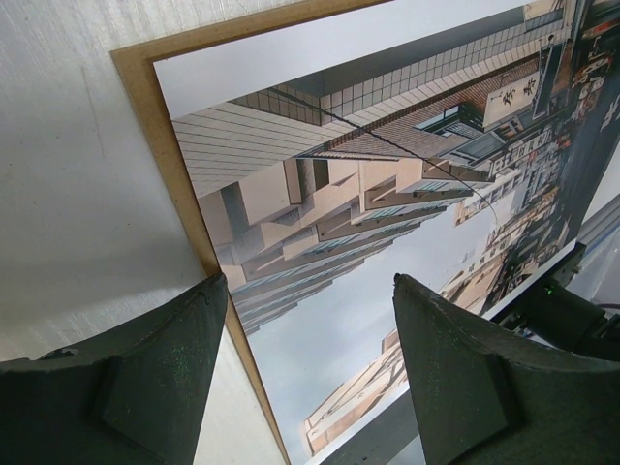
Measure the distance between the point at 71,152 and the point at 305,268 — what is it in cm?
10.4

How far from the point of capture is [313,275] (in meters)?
0.182

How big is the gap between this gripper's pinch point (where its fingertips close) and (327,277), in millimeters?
42

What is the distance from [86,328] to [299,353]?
111 millimetres

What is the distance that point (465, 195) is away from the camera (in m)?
0.234

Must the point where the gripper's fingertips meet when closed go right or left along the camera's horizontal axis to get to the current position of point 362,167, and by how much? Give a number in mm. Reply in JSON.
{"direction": "right", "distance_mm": 24}

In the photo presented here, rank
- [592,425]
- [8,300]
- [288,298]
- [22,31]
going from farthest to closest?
[288,298] > [8,300] > [22,31] > [592,425]

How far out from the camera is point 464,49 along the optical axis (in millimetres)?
170

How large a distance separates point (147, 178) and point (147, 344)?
0.056m

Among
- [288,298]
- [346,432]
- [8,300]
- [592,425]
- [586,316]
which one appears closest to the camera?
[592,425]

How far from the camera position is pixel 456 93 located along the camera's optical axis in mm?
182

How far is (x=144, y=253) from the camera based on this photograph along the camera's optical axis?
0.128m

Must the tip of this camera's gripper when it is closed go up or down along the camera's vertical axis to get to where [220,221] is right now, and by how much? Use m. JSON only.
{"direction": "up", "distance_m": 0.023}

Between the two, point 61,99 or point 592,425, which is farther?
point 61,99

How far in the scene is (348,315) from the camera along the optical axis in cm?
21.9

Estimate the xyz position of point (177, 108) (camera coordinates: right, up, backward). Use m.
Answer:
(-0.039, 0.037, -0.108)

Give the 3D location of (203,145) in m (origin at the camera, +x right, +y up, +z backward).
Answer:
(-0.034, 0.029, -0.118)

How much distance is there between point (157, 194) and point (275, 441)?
194 mm

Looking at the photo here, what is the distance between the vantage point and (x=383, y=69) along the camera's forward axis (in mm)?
146

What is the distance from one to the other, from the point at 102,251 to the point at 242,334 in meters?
0.076

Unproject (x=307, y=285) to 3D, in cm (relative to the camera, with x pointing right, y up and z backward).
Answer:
(-0.2, -2.3, -18.4)

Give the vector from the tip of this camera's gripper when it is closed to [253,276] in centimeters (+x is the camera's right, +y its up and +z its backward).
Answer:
(-2.3, 0.1, -0.9)

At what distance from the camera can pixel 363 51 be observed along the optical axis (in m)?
0.137

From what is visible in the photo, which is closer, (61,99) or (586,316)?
(61,99)

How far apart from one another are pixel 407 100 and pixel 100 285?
139 mm

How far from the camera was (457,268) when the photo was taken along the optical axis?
0.914 feet

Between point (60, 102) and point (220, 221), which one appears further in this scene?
point (220, 221)
